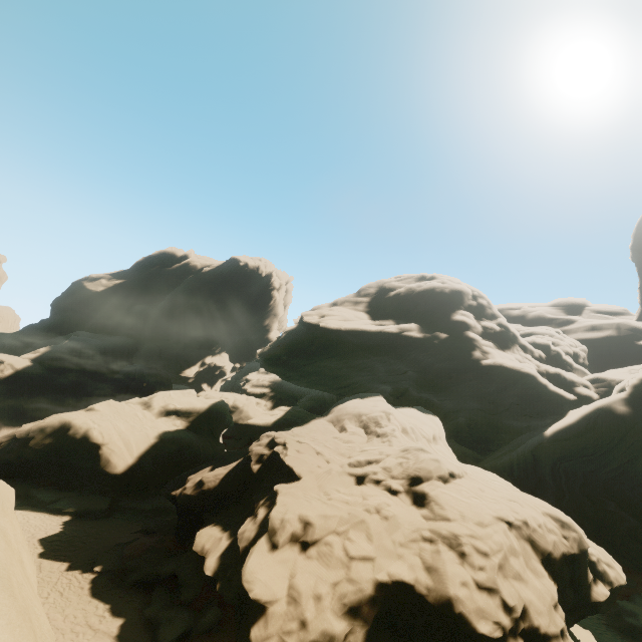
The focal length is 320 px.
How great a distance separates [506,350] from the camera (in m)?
36.8

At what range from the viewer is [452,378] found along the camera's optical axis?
33.3 metres

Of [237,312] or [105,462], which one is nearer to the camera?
[105,462]

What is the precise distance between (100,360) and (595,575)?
5746 centimetres

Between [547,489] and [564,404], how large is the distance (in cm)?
1166

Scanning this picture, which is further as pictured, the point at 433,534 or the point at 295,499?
the point at 295,499

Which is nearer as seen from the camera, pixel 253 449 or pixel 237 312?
pixel 253 449

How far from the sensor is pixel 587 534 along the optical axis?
2522 cm

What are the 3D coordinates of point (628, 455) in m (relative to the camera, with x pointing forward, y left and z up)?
(23.77, -22.76, -9.99)

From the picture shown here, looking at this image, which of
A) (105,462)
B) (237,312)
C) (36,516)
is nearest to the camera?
(36,516)

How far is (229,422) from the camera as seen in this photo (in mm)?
34969

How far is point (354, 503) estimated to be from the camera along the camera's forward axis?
13.3 meters

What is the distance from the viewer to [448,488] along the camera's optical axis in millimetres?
13945

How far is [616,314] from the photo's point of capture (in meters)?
63.7

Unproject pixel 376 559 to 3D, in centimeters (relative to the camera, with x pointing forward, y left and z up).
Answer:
(1086, -188, -806)

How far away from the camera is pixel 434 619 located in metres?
9.60

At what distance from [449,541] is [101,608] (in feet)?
45.2

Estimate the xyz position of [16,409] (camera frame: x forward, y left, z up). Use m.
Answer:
(37.41, 35.48, -10.35)

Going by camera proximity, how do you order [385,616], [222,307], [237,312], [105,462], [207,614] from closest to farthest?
[385,616], [207,614], [105,462], [222,307], [237,312]

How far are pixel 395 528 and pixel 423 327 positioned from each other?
2240 cm

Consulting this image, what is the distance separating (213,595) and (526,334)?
5474 cm

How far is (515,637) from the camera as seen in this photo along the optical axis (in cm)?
966

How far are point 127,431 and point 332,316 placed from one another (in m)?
20.4
